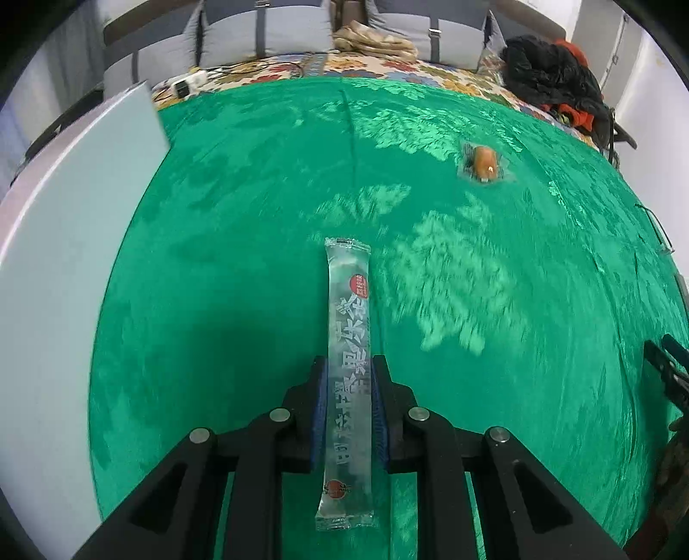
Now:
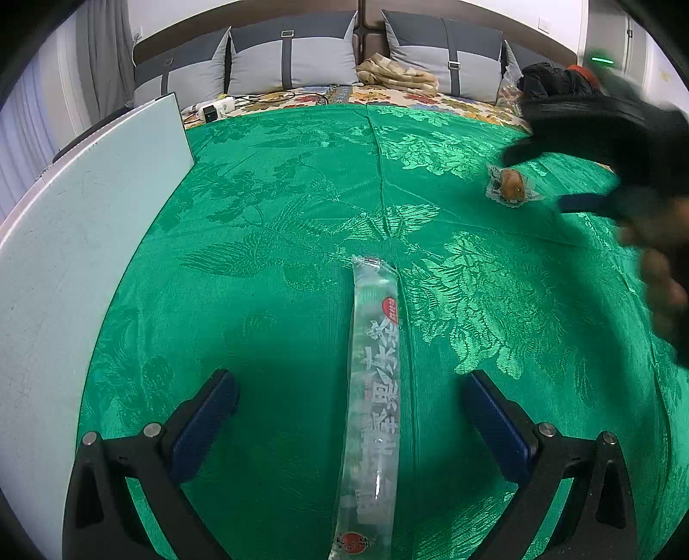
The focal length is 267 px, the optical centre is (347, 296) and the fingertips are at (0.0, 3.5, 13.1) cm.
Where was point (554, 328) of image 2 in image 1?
[517, 306]
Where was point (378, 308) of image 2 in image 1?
[347, 285]
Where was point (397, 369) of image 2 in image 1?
[365, 339]
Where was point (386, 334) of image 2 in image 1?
[353, 309]
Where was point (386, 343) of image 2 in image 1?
[354, 316]
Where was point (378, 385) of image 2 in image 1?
[347, 353]
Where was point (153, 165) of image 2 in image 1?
[130, 159]
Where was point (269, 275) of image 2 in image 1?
[250, 261]
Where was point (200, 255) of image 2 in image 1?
[184, 245]
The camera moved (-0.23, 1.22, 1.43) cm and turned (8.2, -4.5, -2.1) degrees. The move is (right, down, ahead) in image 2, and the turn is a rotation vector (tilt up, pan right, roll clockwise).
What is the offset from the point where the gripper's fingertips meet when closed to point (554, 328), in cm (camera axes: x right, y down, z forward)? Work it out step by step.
Same point in image 1: (517, 306)
Lens distortion: too large to triangulate
Depth by eye: about 12.8 cm
Right of the camera: about 13.0 cm
Down from the camera: about 2.0 cm
Offset = (right, down, depth) - fingertips = (13.0, 2.0, 12.8) - (0.0, 3.5, 13.1) = (13.0, -1.5, -0.3) cm
Between the fingers? no
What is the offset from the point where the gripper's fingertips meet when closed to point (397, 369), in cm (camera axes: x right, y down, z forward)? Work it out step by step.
Same point in image 1: (365, 339)
Lens distortion: too large to triangulate
Depth by eye: about 11.2 cm
Right of the camera: about 2.2 cm
Down from the camera: about 3.2 cm
Offset = (right, down, depth) - fingertips = (2.2, 3.2, 11.2) - (0.0, 3.5, 13.1) = (2.2, -0.3, -1.9) cm
Between the fingers? maybe
